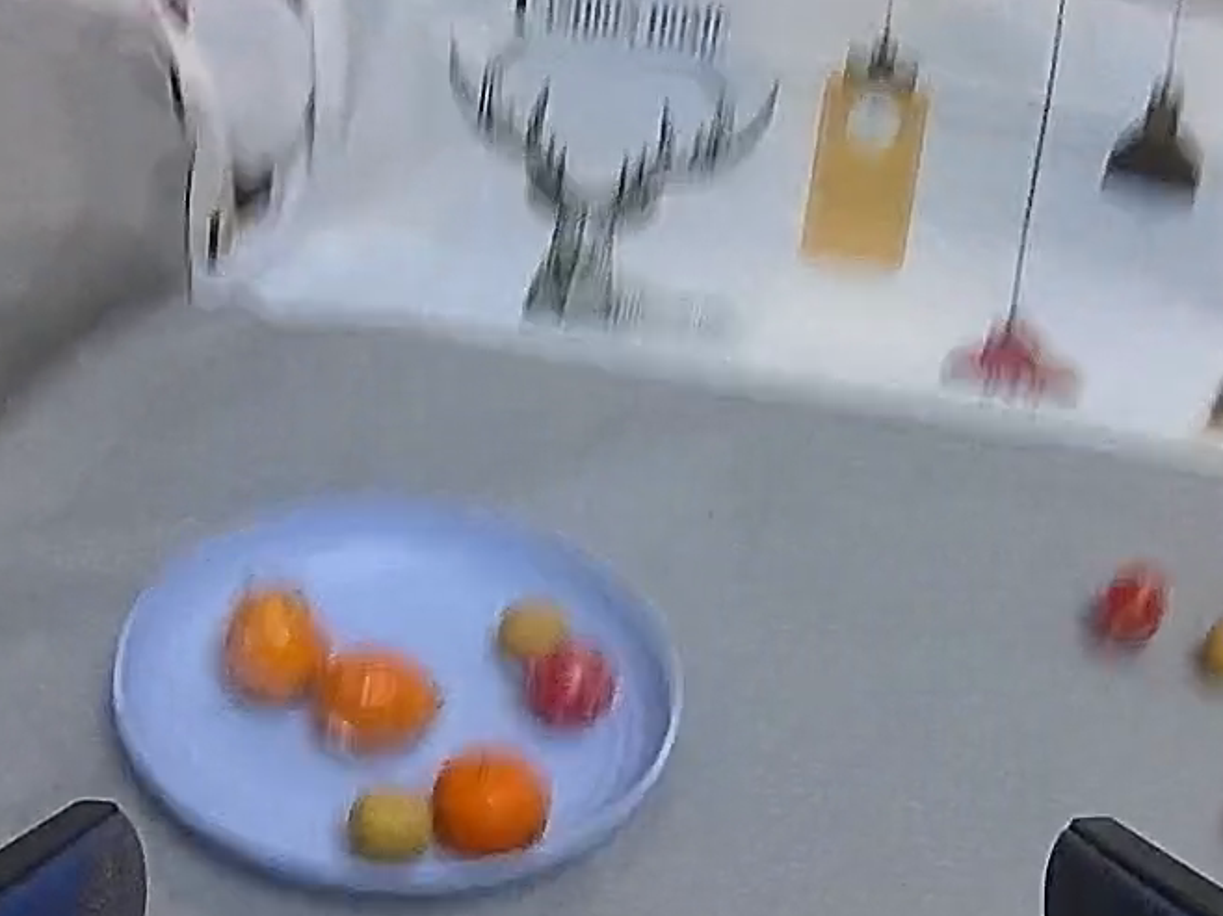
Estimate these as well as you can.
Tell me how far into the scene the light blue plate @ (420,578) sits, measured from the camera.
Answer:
0.546 metres
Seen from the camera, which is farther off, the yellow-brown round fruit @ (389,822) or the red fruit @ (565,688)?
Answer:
The red fruit
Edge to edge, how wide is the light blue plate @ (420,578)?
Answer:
0.197 metres
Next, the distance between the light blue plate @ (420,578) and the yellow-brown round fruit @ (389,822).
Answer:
0.144 metres
